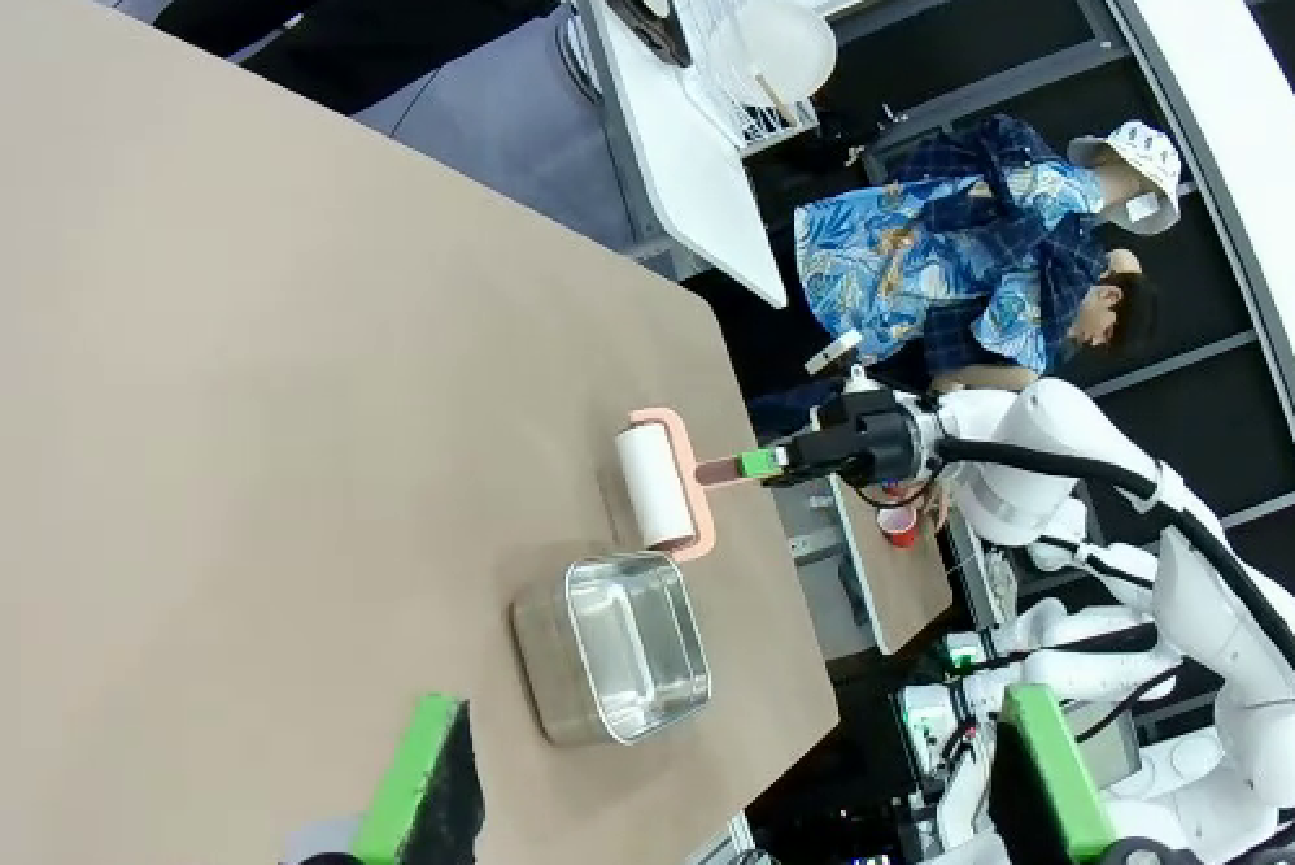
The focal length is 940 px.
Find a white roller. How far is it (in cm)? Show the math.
Location: (642, 448)
Endpoints: (638, 427), (671, 545)
Apparent size = √((671 − 638)² + (545 − 427)²) = 123 px
True size ≈ 10.0 cm
Depth = focal length × true size / apparent size = 940 × 10.0 / 123 = 76.4 cm
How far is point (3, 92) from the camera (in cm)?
34.0
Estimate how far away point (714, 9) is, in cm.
184.5
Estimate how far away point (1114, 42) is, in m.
4.124
